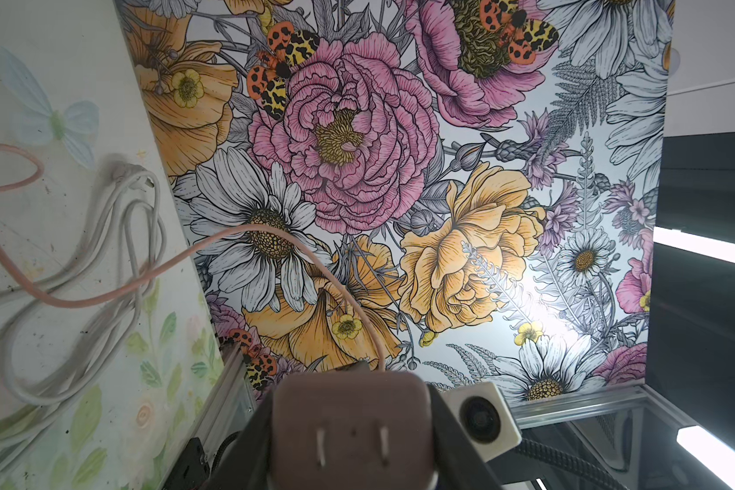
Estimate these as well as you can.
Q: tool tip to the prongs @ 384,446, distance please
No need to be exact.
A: About 2 cm straight-line.
